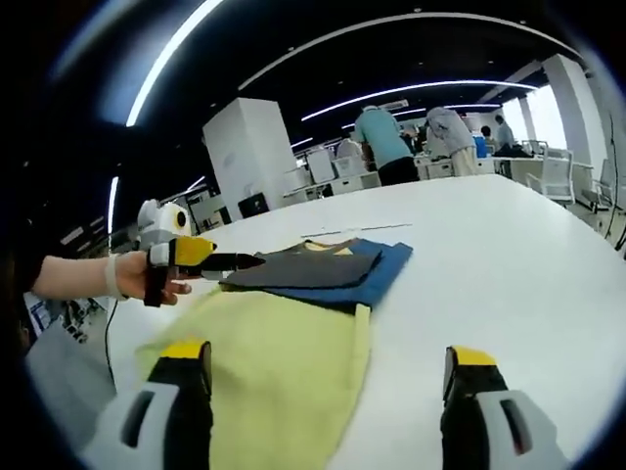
- What's nearer the camera in this picture, point (x=294, y=183) or point (x=418, y=119)?
- Point (x=294, y=183).
- Tell me if point (x=270, y=309) is farther away than point (x=309, y=215).
- No.
- How much is the distance from point (x=418, y=119) to point (x=251, y=345), in cm?
- ~637.8 cm.
